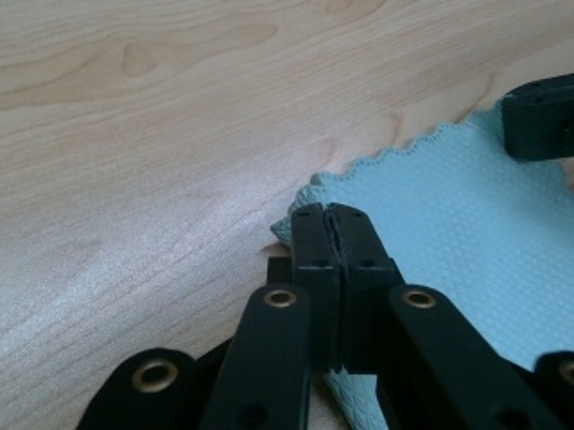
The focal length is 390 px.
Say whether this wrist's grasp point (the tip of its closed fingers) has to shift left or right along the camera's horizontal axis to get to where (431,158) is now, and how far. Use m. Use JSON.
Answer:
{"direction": "right", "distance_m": 0.040}

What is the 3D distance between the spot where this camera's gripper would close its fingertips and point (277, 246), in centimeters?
1.3

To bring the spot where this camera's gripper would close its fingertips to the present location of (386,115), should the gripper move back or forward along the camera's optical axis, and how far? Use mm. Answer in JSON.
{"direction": "forward", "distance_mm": 38}

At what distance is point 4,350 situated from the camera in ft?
0.29

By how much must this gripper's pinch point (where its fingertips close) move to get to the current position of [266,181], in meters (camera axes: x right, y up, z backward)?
(-0.016, 0.018, -0.012)

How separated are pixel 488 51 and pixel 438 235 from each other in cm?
12.5

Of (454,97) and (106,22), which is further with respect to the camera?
(454,97)

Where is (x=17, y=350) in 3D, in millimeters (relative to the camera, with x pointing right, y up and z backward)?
(-62, -31, -89)

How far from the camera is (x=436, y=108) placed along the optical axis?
0.527 ft

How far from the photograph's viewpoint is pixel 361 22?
0.17m

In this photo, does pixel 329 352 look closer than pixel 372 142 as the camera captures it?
Yes

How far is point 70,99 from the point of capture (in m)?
0.12

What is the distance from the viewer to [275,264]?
3.50 inches

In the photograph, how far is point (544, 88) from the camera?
132 millimetres

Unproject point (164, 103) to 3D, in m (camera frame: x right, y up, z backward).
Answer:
(-0.041, 0.037, -0.129)

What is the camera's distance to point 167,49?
0.460ft

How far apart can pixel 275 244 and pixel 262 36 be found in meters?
0.09

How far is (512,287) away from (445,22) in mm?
141

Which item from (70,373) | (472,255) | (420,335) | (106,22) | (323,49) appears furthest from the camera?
(323,49)

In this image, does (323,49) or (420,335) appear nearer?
(420,335)

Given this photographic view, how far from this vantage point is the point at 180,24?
0.15 metres

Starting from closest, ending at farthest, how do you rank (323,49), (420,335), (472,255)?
(420,335) < (472,255) < (323,49)

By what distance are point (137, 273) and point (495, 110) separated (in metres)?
0.14

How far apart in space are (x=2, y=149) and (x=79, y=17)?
5.9 centimetres

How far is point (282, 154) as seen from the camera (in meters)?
0.13

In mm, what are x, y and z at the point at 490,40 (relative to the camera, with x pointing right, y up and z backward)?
(102, 88, -194)
